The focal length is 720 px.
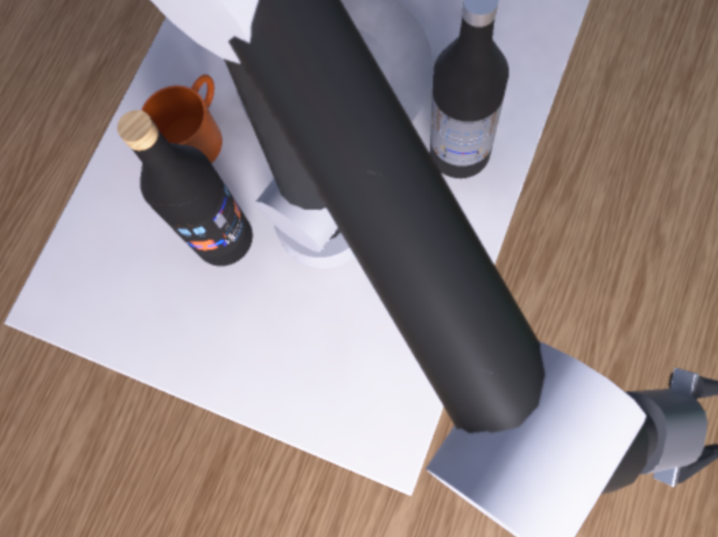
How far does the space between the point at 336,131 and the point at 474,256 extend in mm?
102

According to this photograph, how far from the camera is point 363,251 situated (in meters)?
0.404

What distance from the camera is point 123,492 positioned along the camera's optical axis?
162.2 centimetres

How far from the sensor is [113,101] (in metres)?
1.907

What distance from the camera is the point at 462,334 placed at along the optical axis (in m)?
0.394

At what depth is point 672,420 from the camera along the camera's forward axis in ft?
1.615

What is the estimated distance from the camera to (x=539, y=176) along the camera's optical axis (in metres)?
1.758

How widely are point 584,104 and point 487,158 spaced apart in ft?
3.429

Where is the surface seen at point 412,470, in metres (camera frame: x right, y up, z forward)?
(0.060, -0.224, 0.804)

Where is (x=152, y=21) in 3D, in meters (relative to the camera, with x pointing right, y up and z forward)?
(-0.572, 0.685, 1.969)

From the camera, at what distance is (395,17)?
95.1 cm

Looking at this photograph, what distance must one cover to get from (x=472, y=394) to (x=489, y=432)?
2.4cm

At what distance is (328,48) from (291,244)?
481mm

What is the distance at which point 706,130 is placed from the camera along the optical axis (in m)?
1.759

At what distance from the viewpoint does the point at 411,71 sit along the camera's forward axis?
36.59 inches

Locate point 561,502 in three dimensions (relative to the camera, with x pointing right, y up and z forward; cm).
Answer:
(10.8, -12.5, 38.9)
